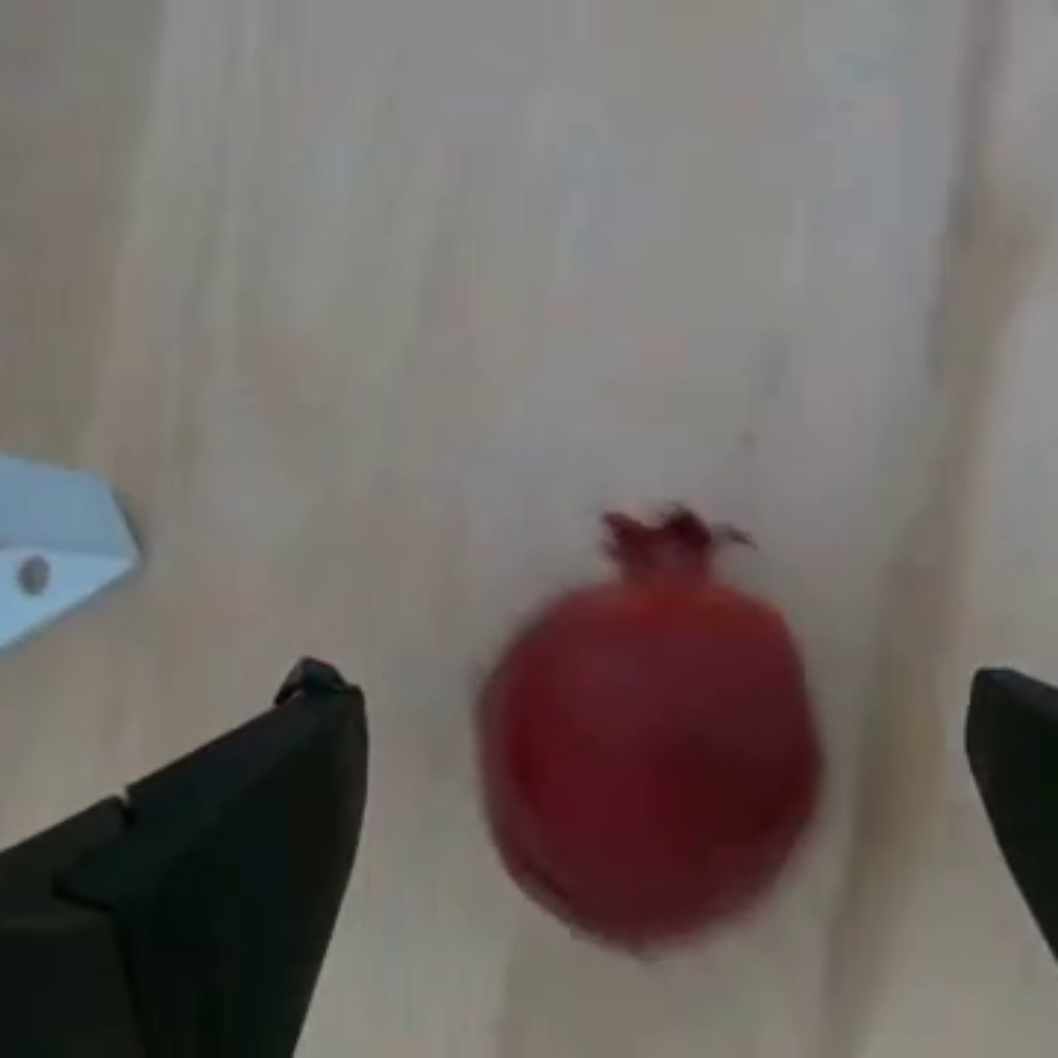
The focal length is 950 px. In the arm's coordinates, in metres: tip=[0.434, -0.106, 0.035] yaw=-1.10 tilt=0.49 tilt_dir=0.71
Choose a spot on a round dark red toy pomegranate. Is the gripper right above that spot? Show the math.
Round dark red toy pomegranate: at (653, 756)
Going straight down, the gripper lands at: (665, 704)
Gap right in the picture ≈ -0.001 m
Gap up in the picture ≈ -0.006 m
Picture right, in the arm's axes = (cos(yaw), sin(yaw)) = (cos(-1.10), sin(-1.10)) = (0.454, -0.891)
Picture up, in the arm's axes = (-sin(yaw), cos(yaw)) = (0.891, 0.454)
Move = gap right · picture right + gap up · picture up = -0.001 · (0.454, -0.891) + (-0.006) · (0.891, 0.454) = (-0.006, -0.002) m
New position = tip + move = (0.434, -0.106) + (-0.006, -0.002) = (0.428, -0.108) m
Distance to move = √((-0.006)² + (-0.002)²) = 0.006 m
Lined up (within 0.02 m)? 0.006 < 0.02, so yes
